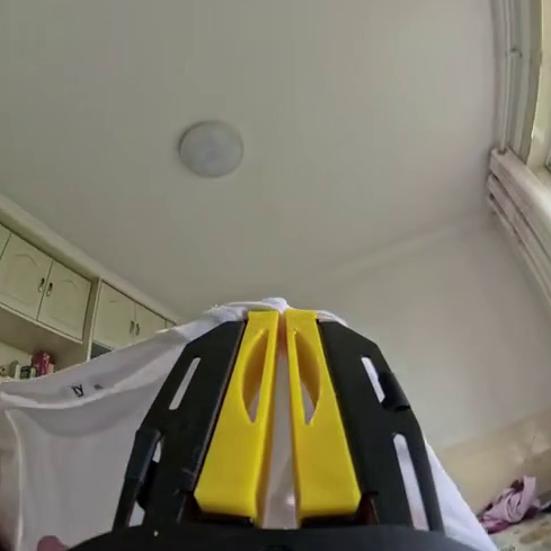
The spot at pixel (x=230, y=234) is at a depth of 292.9 centimetres.
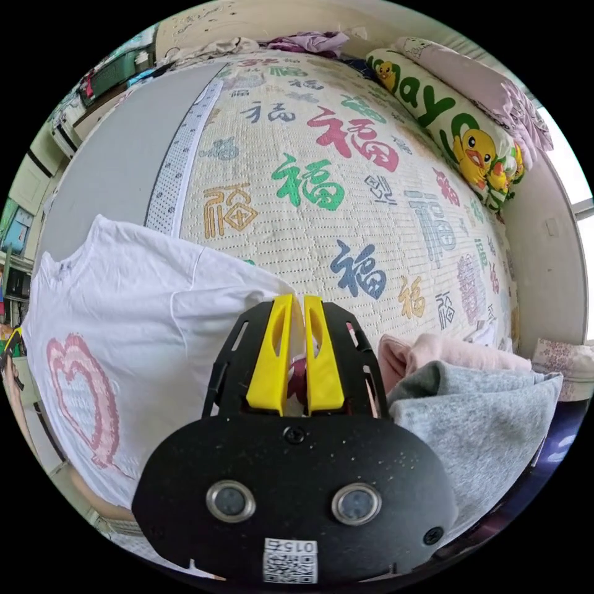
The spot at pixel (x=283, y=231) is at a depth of 23.8 centimetres.
